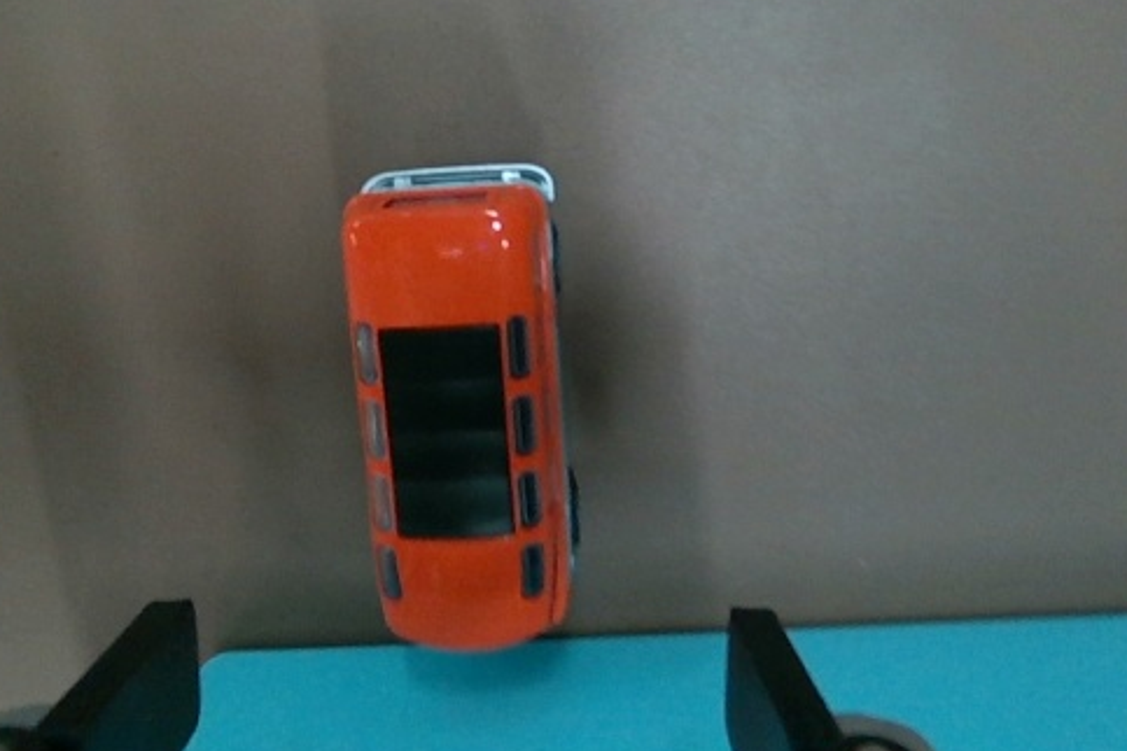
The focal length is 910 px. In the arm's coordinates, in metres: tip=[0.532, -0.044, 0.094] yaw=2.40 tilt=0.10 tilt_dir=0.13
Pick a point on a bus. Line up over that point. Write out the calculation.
Bus: at (456, 437)
Spot straight below the gripper: (491, 539)
Offset right in the picture ≈ -0.007 m
Offset up in the picture ≈ 0.023 m
Picture right, in the arm's axes = (cos(yaw), sin(yaw)) = (cos(2.40), sin(2.40)) = (-0.737, 0.675)
Picture up, in the arm's axes = (-sin(yaw), cos(yaw)) = (-0.675, -0.737)
Move = offset right × picture right + offset up × picture up = -0.007 × (-0.737, 0.675) + 0.023 × (-0.675, -0.737) = (-0.010, -0.022) m
Goal = tip + move = (0.532, -0.044) + (-0.010, -0.022) = (0.522, -0.066) m
Length of the move = √((-0.010)² + (-0.022)²) = 0.024 m
Lined up already (within 0.02 m)? 0.024 ≥ 0.02, so no
